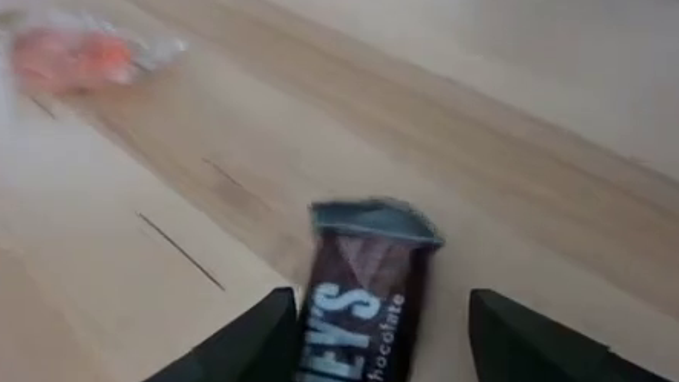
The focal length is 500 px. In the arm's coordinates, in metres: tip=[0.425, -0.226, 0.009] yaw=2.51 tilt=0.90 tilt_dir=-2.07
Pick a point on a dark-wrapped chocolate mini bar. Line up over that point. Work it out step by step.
Dark-wrapped chocolate mini bar: at (354, 364)
Where the gripper would land: (385, 309)
Error right in the picture ≈ -0.007 m
Error up in the picture ≈ -0.013 m
Picture right, in the arm's axes = (cos(yaw), sin(yaw)) = (cos(2.51), sin(2.51)) = (-0.807, 0.590)
Picture up, in the arm's axes = (-sin(yaw), cos(yaw)) = (-0.590, -0.807)
Move = error right × picture right + error up × picture up = -0.007 × (-0.807, 0.590) + (-0.013) × (-0.590, -0.807) = (0.013, 0.006) m
Goal = tip + move = (0.425, -0.226) + (0.013, 0.006) = (0.438, -0.220) m
Distance to move = √(0.013² + 0.006²) = 0.014 m
Lined up to begin with (within 0.02 m)? 0.014 < 0.02, so yes
